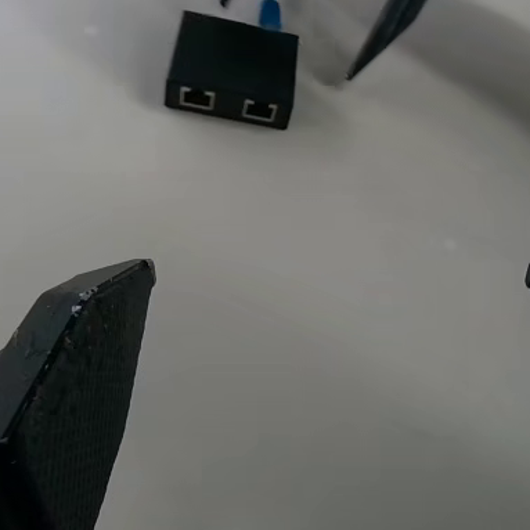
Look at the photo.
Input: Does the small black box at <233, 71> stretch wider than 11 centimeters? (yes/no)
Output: no
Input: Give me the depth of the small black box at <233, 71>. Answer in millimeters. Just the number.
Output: 233
